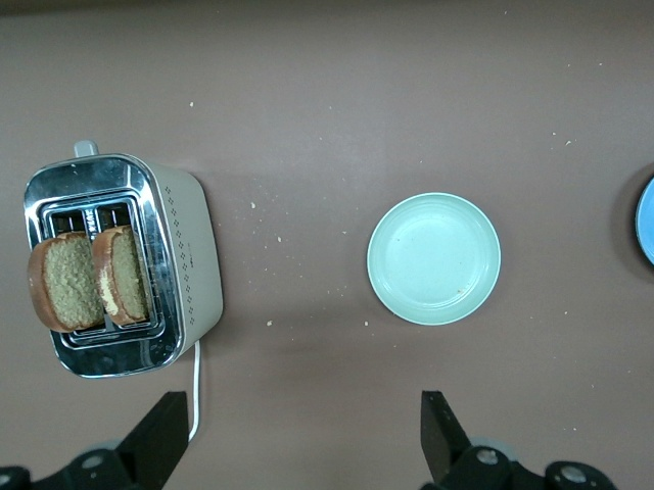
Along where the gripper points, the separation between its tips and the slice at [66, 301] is 0.244 m.
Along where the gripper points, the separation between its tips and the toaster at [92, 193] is 0.267 m.
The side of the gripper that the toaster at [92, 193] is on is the left.
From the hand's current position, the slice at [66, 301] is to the left.
